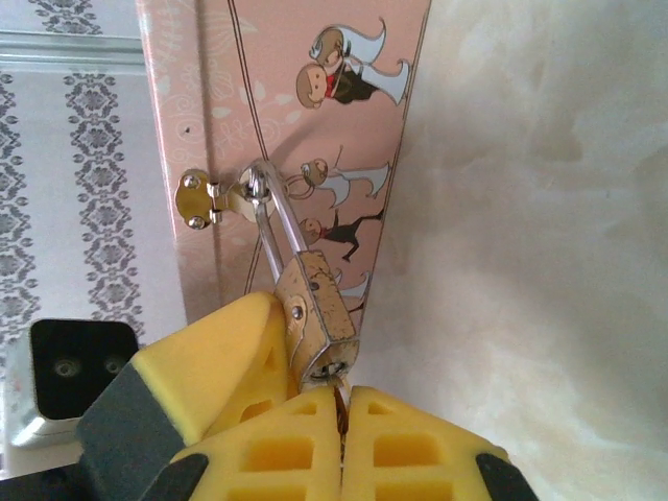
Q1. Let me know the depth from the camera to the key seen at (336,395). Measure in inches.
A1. Approx. 3.4 inches

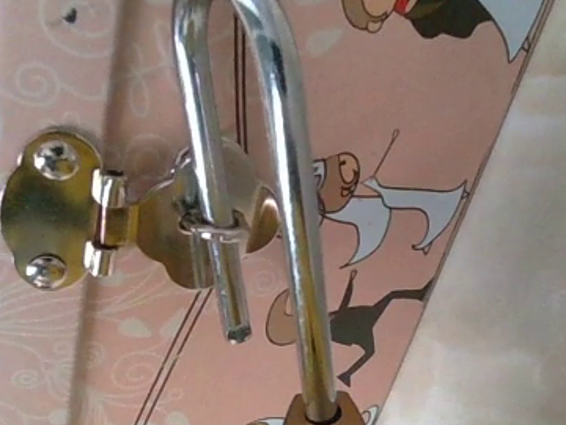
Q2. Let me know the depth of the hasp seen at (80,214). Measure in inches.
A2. Approx. 3.6 inches

